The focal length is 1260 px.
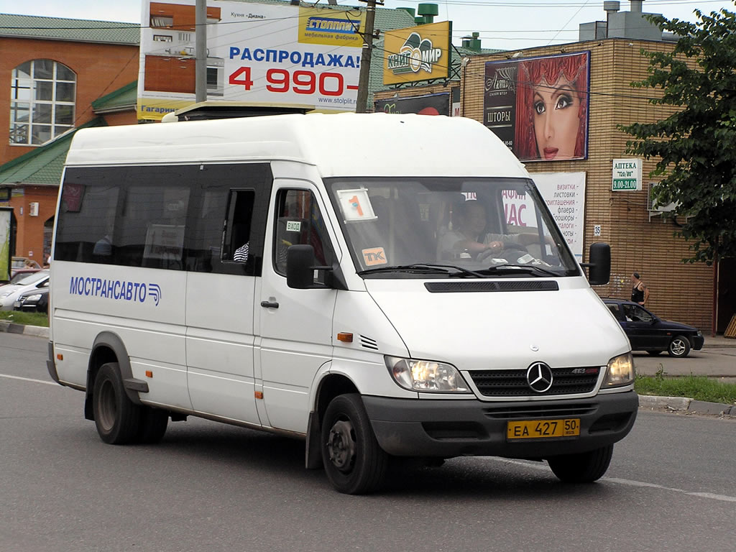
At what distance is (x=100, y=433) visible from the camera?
11.0 metres

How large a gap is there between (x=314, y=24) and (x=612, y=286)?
50.0 feet

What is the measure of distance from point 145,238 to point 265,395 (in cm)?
238

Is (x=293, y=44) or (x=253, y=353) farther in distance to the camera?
(x=293, y=44)

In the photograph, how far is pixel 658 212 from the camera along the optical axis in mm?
32750

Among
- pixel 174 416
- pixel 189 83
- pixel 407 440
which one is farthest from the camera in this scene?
pixel 189 83

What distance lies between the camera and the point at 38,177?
5244cm

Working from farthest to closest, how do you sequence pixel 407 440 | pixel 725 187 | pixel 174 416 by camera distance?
pixel 725 187 > pixel 174 416 > pixel 407 440

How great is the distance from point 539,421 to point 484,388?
41 centimetres

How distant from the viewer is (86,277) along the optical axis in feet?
37.0

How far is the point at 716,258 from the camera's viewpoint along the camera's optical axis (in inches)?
688

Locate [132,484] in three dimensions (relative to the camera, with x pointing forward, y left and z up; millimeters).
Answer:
(8656, 1614, -1427)

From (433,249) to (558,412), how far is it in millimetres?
1403

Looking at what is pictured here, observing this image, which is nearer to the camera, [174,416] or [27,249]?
[174,416]

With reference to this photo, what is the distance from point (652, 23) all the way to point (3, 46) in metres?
44.4

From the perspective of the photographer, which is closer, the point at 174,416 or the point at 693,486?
the point at 693,486

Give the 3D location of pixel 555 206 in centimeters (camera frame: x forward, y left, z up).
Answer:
(3338, -497, 183)

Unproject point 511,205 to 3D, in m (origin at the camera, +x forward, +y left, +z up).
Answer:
(8.90, -1.01, 0.50)

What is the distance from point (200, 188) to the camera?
9.89 metres

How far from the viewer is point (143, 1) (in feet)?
132

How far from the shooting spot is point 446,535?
6801mm

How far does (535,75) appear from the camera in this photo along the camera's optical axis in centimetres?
3375

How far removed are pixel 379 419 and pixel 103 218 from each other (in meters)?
4.52
